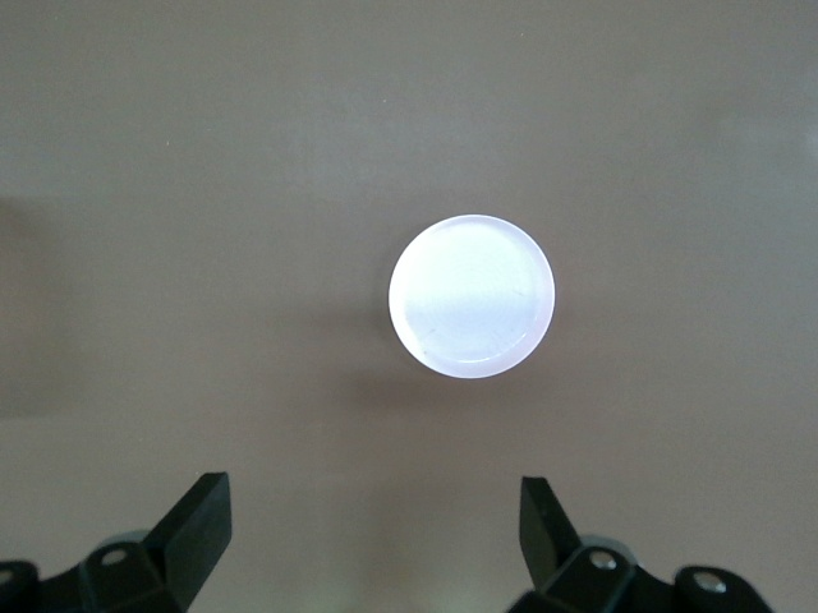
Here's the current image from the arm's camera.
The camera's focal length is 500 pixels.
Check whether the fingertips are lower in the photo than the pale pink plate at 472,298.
yep
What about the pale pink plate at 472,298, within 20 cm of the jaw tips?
nope
